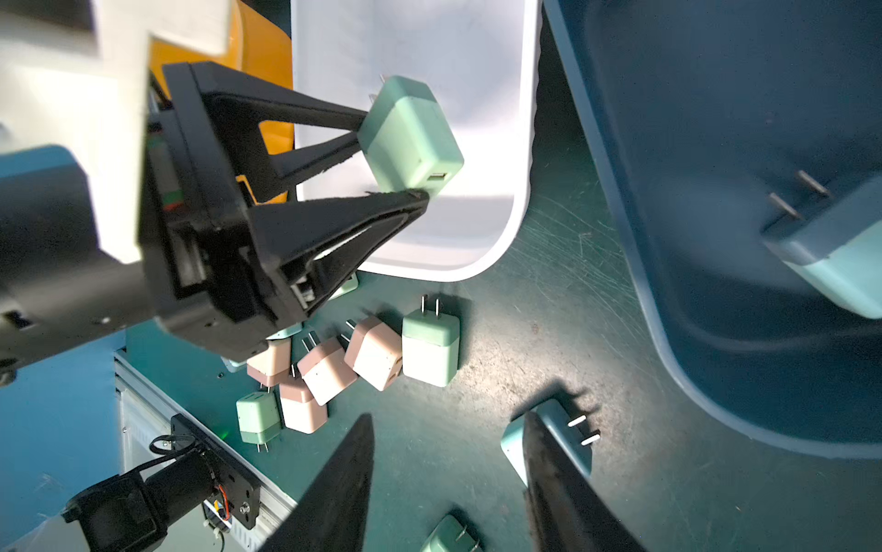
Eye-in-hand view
(1) Tell me the horizontal and vertical moves to align the end effector with the mint green plug at (405, 136).
a: left: 21mm; up: 73mm b: left: 21mm; down: 73mm c: right: 21mm; up: 73mm d: right: 21mm; down: 73mm
Solution: a
(2) I'd like the distance from the camera to the mint green plug at (405, 136).
a: 79mm b: 139mm c: 26mm d: 46mm
Solution: b
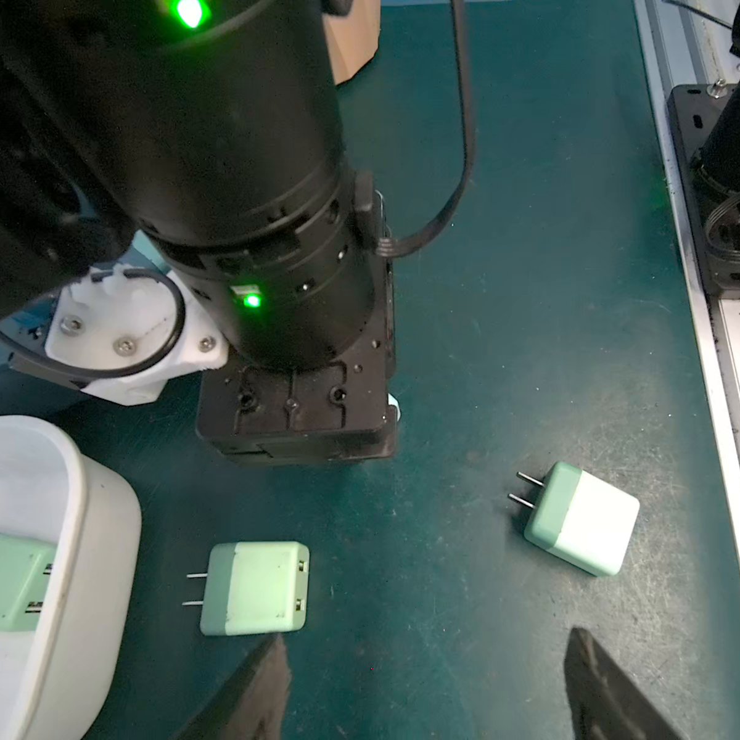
(3) Tell me the horizontal and vertical moves to align the end effector with the white storage box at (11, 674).
a: right: 216mm; up: 129mm b: left: 216mm; down: 129mm c: left: 216mm; up: 129mm d: right: 216mm; down: 129mm
Solution: b
(4) I'd like the distance from the camera to the white storage box.
a: 214mm b: 115mm
Solution: a
